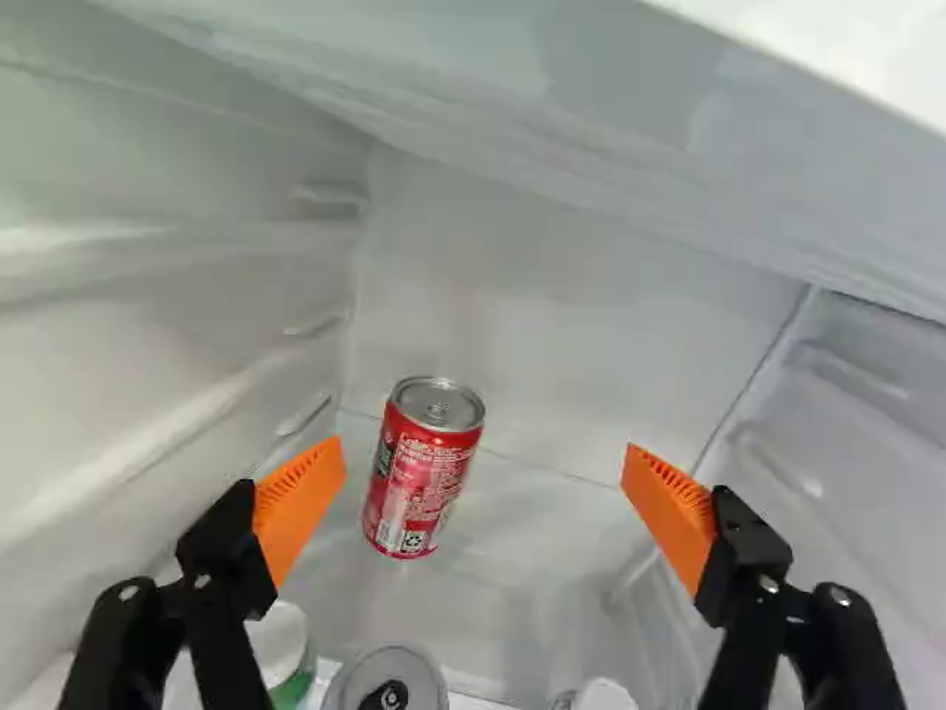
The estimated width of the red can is 5.2 cm.
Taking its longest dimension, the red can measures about 11.4 cm.
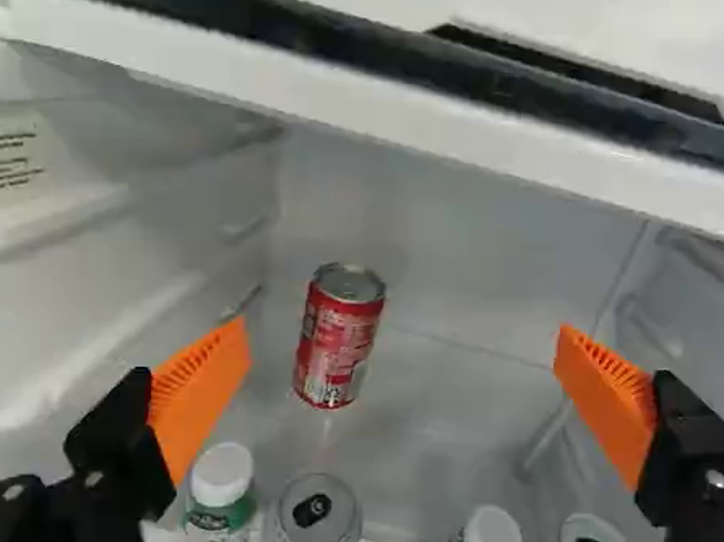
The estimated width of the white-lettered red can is 5.4 cm.
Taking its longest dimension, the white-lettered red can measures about 11.3 cm.
